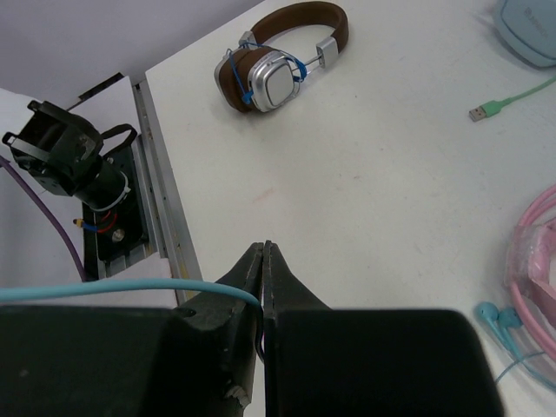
Looking at this photo, would you say the point at (506, 97) is nearer to the camera than the point at (51, 325)?

No

Which of the point at (226, 295) and the point at (93, 25) is the camera farther from?

point at (93, 25)

So how far is the point at (51, 325) from the point at (66, 23), in mm?

716

What distance separates the point at (291, 281) from the camera, in mm?

100

I'd like to know which is nearer the camera: the point at (354, 139) or the point at (66, 23).

point at (354, 139)

